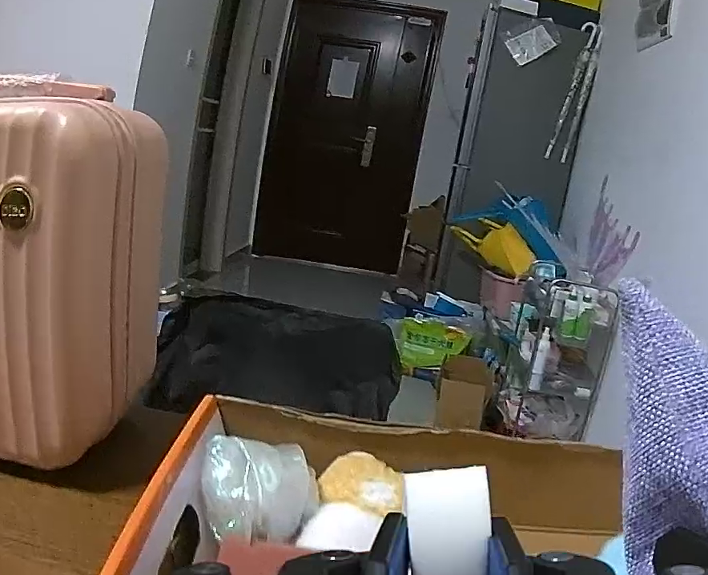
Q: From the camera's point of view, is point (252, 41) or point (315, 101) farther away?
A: It's point (315, 101).
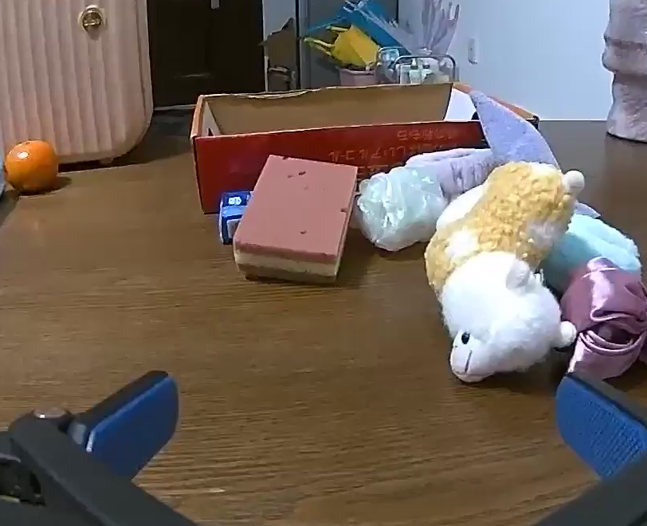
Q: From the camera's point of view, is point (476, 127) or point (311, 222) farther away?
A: It's point (476, 127).
